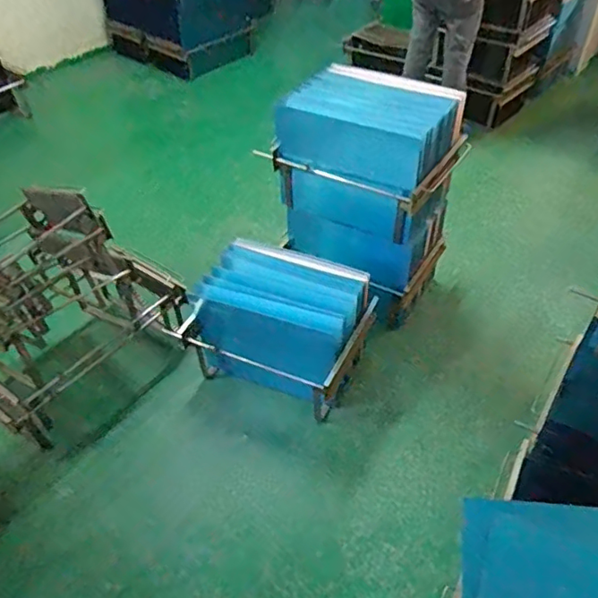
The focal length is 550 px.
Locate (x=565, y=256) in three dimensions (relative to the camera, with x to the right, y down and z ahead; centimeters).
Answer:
(120.0, -18.7, 247.3)

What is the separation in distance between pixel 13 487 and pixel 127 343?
0.549 metres

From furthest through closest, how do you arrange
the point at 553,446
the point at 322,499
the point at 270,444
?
the point at 270,444 → the point at 322,499 → the point at 553,446

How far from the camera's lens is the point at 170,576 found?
1.427 meters

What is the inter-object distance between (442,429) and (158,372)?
3.269 ft

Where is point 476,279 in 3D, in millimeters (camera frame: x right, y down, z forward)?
(764, -79, 2356)

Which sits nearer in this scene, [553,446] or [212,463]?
[553,446]

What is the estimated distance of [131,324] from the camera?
1862 millimetres

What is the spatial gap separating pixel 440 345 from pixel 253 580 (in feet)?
3.713

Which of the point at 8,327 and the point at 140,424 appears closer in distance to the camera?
the point at 8,327

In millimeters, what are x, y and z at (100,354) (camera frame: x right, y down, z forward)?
(-626, 177, 1728)

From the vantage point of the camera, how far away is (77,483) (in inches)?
63.76

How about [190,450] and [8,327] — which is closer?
[8,327]

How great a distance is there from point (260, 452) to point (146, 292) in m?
0.715

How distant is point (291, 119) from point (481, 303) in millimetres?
1053

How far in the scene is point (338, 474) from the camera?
1691 mm

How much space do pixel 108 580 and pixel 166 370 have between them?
699mm

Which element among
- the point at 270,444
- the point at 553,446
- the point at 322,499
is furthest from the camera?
the point at 270,444

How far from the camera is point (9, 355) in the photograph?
1.927 metres

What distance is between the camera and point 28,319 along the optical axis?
1554 mm

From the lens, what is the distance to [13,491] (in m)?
1.595

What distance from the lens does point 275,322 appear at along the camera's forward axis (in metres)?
1.839

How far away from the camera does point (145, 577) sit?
142.9 centimetres
